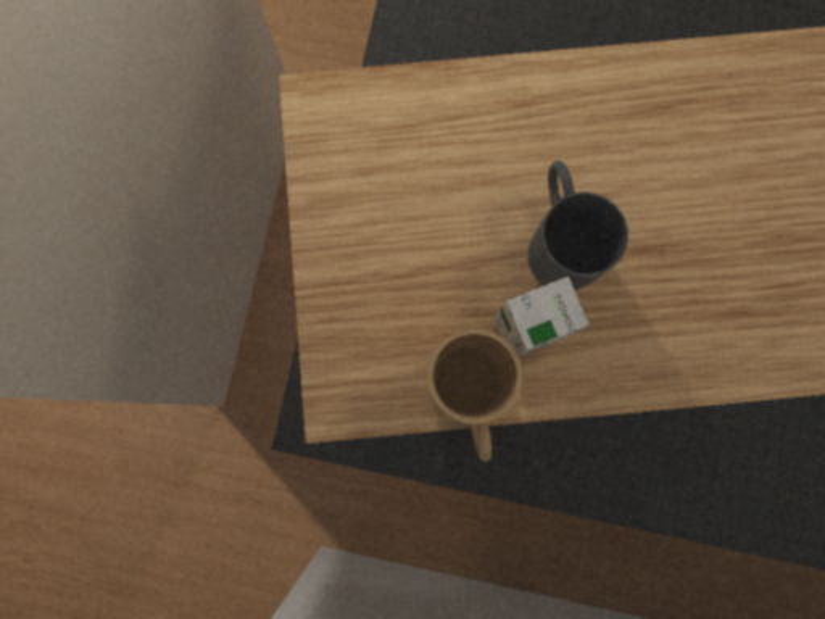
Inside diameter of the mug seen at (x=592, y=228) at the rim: 7 centimetres
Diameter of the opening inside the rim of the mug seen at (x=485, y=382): 7 centimetres
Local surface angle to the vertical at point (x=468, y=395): 90 degrees
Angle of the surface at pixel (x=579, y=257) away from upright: 90 degrees
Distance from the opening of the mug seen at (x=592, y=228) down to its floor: 8 centimetres
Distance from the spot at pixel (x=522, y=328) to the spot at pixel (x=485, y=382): 11 centimetres
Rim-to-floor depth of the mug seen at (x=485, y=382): 9 centimetres
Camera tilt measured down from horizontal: 82 degrees
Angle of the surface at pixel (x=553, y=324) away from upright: 90 degrees
